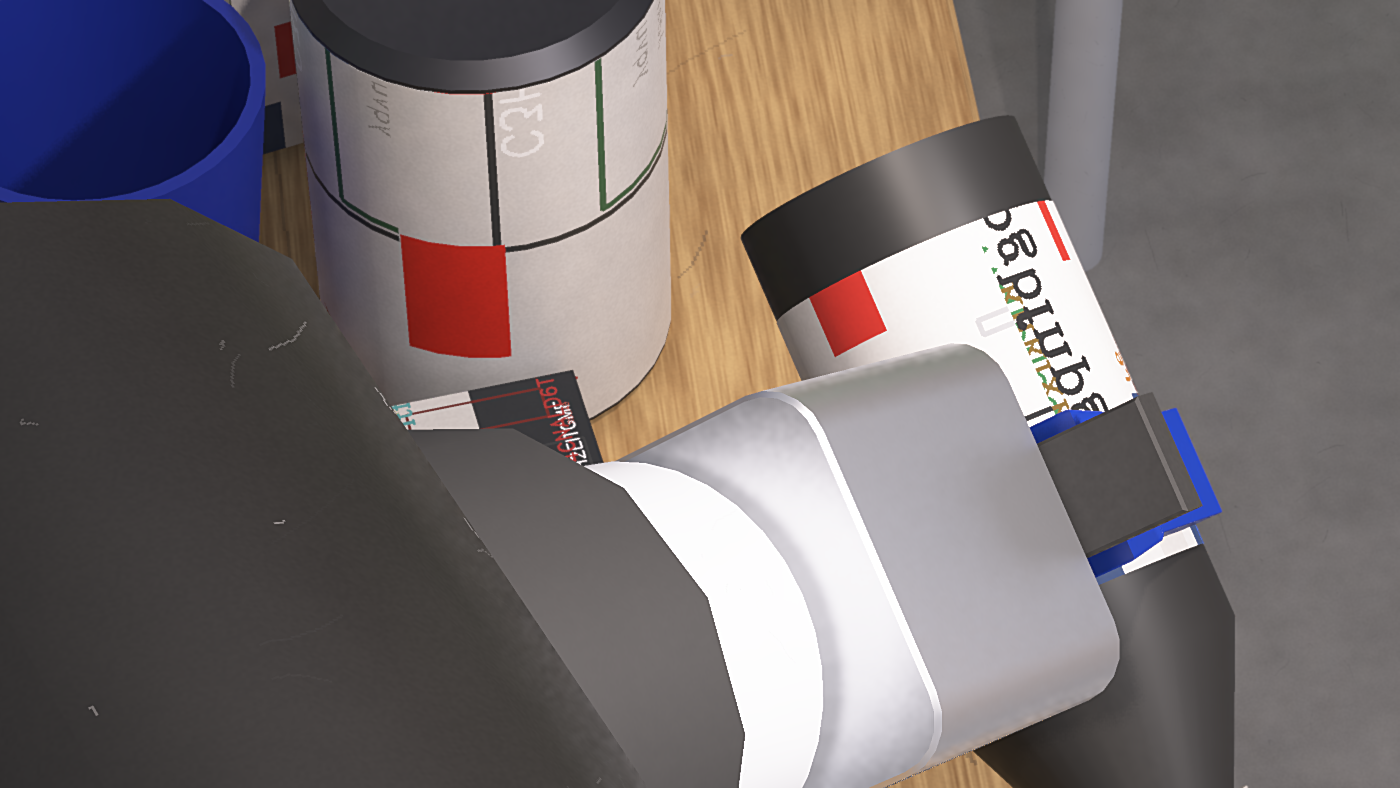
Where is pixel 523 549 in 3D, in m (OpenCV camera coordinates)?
(-0.021, 0.019, 0.548)

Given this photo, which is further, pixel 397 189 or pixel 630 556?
pixel 397 189

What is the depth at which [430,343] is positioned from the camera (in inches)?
36.39

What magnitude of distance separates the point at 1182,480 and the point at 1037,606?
1.18 inches

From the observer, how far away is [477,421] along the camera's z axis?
36.14 inches

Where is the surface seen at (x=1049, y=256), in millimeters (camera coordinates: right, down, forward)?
(55, -22, 717)

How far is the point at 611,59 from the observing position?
2.883 feet

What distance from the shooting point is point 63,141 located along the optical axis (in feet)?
3.069

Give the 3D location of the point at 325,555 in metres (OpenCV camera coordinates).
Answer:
(-0.041, 0.018, 0.500)

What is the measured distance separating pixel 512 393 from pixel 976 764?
121mm

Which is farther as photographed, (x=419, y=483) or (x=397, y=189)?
(x=397, y=189)

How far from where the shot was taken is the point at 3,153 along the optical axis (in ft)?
3.037

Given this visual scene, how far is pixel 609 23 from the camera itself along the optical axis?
2.877 ft

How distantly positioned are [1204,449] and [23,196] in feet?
3.729

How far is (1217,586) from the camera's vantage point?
0.718m

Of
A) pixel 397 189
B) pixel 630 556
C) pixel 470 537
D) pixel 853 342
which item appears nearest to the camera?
pixel 470 537

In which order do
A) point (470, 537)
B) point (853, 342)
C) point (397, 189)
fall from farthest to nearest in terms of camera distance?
point (397, 189), point (853, 342), point (470, 537)

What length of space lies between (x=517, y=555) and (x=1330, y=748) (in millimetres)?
1332

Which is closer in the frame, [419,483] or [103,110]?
[419,483]

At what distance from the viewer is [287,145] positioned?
1007 mm

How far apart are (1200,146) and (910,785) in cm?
121.3

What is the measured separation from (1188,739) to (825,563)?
0.394 feet

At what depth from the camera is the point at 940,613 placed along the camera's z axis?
0.613m
